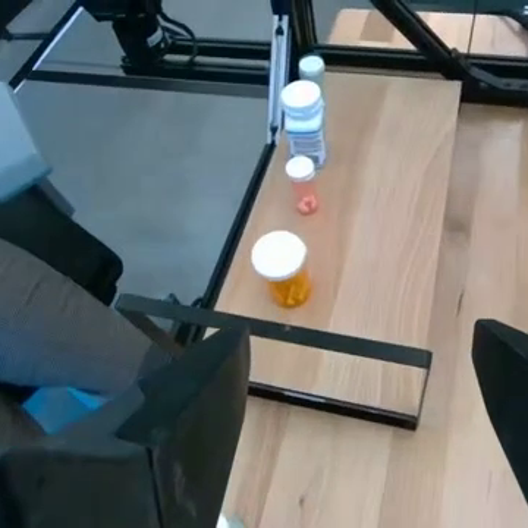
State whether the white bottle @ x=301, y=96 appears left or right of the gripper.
Easy: left.
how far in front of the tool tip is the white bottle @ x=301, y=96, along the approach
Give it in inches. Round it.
15 in more.
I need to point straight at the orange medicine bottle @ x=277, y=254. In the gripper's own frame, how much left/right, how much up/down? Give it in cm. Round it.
Shift 5 cm to the left and 8 cm down.
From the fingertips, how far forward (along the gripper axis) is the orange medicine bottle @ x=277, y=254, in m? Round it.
Approximately 0.27 m.
